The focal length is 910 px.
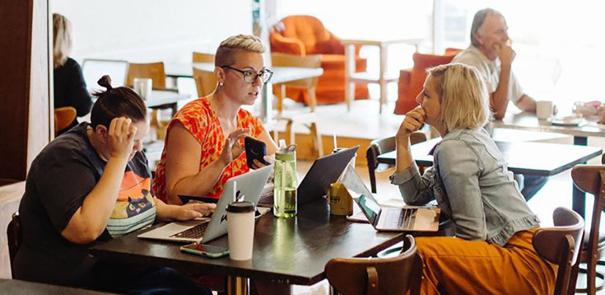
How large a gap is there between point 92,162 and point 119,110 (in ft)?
0.57

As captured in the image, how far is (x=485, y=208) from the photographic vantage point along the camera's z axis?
312 centimetres

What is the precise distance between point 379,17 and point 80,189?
276 inches

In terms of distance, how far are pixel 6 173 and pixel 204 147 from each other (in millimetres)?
1122

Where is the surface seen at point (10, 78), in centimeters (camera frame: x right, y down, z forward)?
(-127, -30, 396)

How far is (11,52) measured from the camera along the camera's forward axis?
12.9ft

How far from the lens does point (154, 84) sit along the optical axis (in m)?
6.32

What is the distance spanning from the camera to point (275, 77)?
25.0 ft

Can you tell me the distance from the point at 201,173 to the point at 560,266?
4.17 ft

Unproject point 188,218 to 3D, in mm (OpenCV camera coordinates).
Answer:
(-366, 228, 2926)

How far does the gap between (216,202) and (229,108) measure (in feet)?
1.81

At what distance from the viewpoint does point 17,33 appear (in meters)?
3.93

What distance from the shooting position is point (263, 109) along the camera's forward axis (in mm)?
7887

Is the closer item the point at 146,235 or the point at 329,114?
the point at 146,235

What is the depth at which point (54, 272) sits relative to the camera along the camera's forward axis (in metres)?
2.68

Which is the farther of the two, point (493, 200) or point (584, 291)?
point (584, 291)

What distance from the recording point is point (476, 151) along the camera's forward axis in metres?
3.12

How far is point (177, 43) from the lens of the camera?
6605mm

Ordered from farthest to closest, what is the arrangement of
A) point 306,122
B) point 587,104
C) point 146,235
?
1. point 306,122
2. point 587,104
3. point 146,235

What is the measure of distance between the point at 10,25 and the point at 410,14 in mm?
5565

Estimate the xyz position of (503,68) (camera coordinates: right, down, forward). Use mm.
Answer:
(1166, -462, 5309)

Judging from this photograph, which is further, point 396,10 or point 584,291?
point 396,10

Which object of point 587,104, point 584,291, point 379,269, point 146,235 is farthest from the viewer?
point 587,104
